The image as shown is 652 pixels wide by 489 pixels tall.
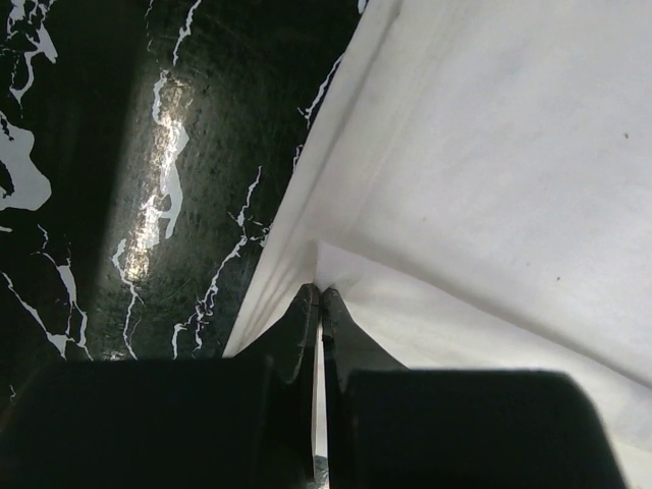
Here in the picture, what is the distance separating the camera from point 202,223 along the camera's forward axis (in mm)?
157

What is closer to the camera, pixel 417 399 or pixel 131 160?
pixel 417 399

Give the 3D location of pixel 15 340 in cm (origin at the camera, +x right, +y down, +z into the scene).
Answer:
(-13.4, 4.0, 16.9)

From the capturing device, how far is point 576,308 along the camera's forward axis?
7.55 inches

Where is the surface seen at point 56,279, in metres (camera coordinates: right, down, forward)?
(-0.110, 0.013, 0.159)

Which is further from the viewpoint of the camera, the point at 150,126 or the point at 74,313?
the point at 74,313

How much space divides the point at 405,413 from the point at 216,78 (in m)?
0.129

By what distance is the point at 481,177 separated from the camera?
16.0 centimetres

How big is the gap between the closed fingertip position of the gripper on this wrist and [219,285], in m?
0.048

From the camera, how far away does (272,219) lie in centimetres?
15.9

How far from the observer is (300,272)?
0.170 meters

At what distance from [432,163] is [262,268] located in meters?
0.081

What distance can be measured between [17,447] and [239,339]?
0.506ft

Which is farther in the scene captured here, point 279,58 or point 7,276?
point 7,276

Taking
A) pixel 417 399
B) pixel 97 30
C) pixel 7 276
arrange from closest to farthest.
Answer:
pixel 417 399, pixel 97 30, pixel 7 276

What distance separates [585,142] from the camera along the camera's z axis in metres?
0.159

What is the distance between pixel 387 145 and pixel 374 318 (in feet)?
0.250

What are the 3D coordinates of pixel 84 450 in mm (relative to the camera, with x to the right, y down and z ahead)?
(-18, 15, 29)

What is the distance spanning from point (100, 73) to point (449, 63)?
0.121m

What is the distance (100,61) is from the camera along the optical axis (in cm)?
13.1

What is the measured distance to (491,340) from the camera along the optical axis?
19.3 centimetres

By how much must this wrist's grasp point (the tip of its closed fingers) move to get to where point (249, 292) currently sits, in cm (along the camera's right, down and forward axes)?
(-3.2, 0.0, 2.2)

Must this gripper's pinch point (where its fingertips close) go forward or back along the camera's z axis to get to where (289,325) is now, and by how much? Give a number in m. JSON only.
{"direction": "back", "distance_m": 0.044}

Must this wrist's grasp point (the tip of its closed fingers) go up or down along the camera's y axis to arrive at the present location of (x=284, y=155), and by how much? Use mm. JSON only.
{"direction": "up", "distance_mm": 54}

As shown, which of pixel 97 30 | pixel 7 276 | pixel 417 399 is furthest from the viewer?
pixel 7 276

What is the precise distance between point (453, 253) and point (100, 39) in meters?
0.154

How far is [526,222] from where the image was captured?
17.1 cm
